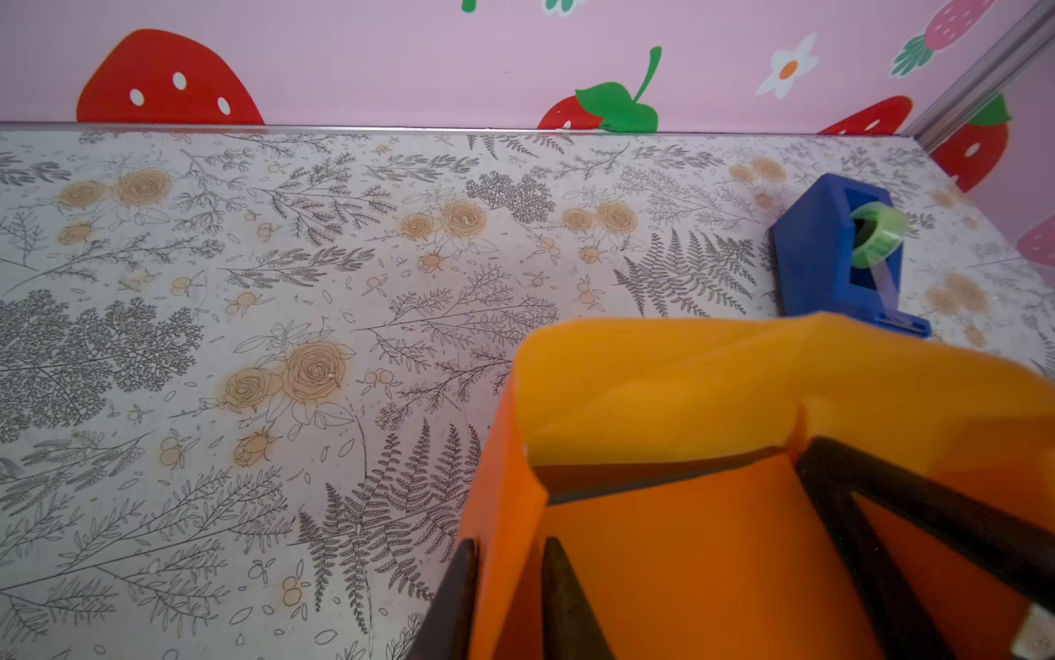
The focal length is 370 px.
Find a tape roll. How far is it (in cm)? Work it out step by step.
Position in the image: (881, 221)
Endpoints: (879, 202), (880, 261)
Size in pixels = √((880 - 879)² + (261 - 202)²) = 59 px
Physical size ≈ 4.4 cm
Depth = focal length · physical size / size in pixels = 370 · 4.4 / 59 = 27.6 cm
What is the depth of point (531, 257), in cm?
32.2
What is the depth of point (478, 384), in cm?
26.6
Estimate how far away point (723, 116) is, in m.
0.46
